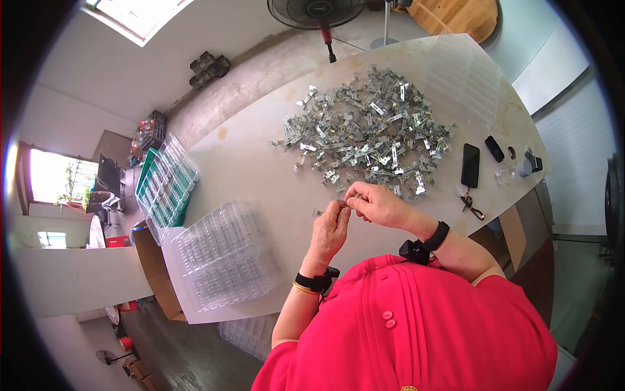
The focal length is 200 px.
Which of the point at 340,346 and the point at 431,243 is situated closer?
the point at 340,346

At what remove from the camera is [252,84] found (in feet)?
5.801

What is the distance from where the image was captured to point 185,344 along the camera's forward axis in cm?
170.7

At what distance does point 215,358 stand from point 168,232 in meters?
1.980

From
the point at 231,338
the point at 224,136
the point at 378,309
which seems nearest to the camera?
the point at 378,309

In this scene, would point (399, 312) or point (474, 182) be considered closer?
point (399, 312)

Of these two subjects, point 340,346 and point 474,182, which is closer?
point 340,346

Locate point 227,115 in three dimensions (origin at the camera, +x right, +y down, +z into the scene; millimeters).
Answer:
(-898, -886, 1772)

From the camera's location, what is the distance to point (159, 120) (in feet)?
6.398

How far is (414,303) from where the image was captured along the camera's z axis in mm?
196

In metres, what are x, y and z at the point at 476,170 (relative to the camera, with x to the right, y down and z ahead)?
(0.609, -0.123, 0.577)

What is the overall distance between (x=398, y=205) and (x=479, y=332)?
25.2 cm

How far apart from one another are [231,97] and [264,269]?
1.915 m

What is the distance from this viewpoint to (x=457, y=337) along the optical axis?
132 mm

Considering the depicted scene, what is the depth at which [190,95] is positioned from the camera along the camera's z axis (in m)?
2.019

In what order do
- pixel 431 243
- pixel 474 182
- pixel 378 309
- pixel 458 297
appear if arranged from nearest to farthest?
pixel 458 297 → pixel 378 309 → pixel 431 243 → pixel 474 182

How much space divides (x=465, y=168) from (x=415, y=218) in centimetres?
50.7

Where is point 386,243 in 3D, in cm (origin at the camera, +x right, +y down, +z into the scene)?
(24.7, 14.0, 65.9)

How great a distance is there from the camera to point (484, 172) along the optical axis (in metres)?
0.568

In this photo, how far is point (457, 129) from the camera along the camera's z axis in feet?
1.980

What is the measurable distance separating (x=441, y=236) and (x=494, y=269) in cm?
14.2

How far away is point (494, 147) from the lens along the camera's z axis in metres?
0.545

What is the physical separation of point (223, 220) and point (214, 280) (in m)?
0.249
